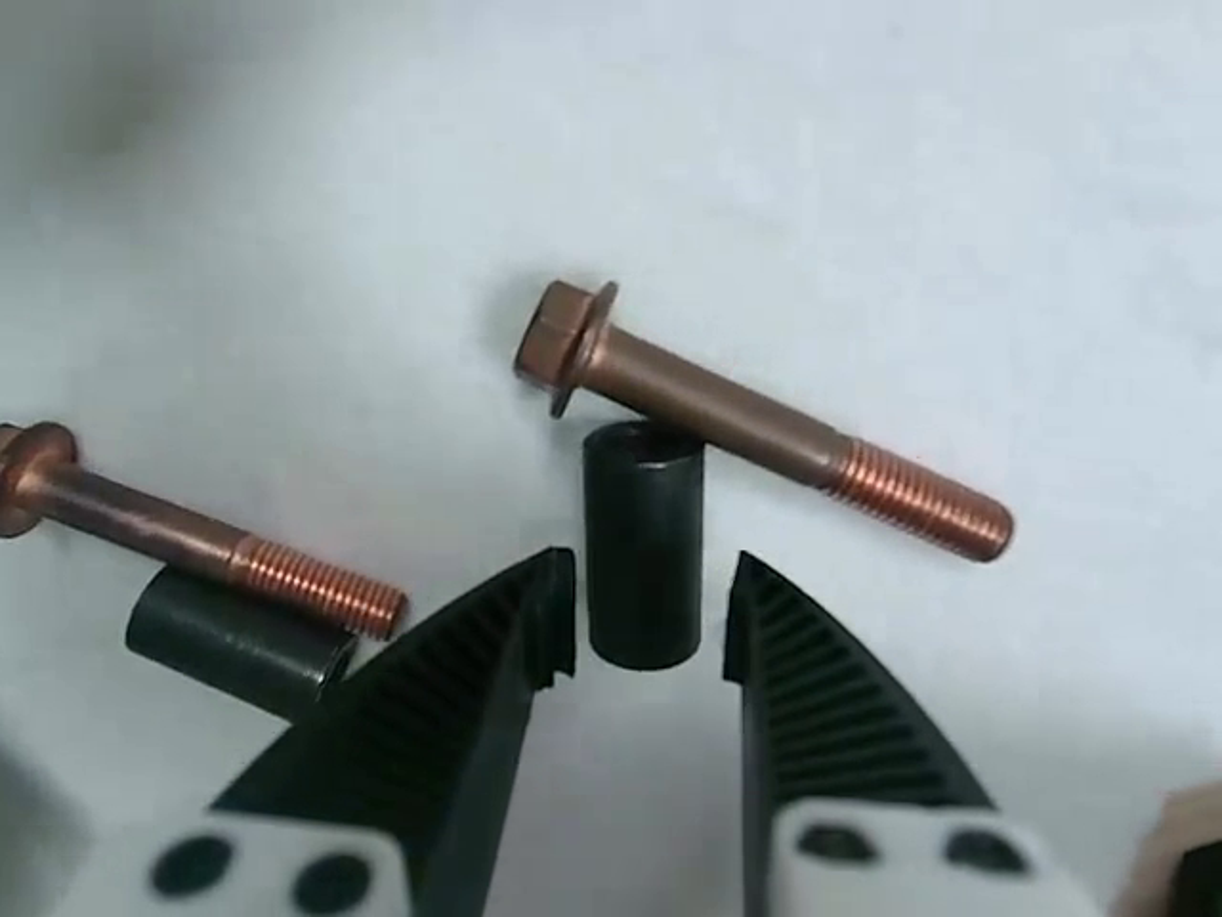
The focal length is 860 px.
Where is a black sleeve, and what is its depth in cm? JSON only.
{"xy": [642, 543], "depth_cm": 12.6}
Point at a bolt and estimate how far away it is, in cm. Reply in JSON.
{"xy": [755, 436], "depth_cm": 12.1}
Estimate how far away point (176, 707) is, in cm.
16.3
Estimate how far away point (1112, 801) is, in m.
0.142
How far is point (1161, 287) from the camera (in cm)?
11.3
